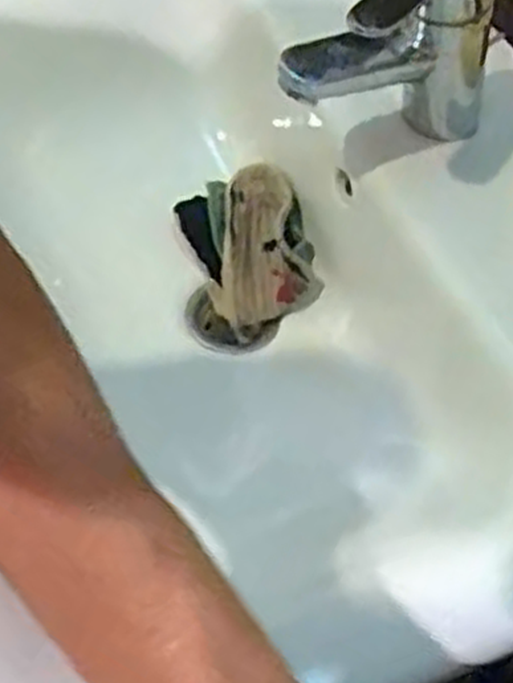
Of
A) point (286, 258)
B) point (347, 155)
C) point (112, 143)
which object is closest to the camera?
point (347, 155)

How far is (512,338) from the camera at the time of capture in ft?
1.557

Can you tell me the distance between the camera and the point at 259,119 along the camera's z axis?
636mm

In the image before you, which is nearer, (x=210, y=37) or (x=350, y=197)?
(x=350, y=197)

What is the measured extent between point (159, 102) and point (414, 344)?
0.261 meters

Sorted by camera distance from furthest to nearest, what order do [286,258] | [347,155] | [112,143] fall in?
1. [112,143]
2. [286,258]
3. [347,155]

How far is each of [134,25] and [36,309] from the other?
1.351ft

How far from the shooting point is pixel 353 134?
535 millimetres

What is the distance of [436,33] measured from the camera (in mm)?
473

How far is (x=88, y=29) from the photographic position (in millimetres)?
659

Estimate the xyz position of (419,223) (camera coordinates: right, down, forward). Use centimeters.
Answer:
(9.1, -6.7, 52.0)

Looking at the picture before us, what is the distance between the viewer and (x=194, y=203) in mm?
648

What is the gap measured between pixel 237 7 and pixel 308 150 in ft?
0.364

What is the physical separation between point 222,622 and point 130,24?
0.518 m

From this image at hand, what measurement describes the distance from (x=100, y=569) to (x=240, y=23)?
466 mm

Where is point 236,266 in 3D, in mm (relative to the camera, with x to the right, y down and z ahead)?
(-13, -50, 625)

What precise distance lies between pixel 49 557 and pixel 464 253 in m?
0.317

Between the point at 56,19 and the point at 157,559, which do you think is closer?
the point at 157,559

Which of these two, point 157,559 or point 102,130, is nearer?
point 157,559

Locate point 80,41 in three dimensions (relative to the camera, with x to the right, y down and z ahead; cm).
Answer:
(-12.5, -21.3, 65.8)

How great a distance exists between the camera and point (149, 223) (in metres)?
0.649

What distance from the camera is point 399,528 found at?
456 millimetres

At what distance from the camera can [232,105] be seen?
0.643 meters
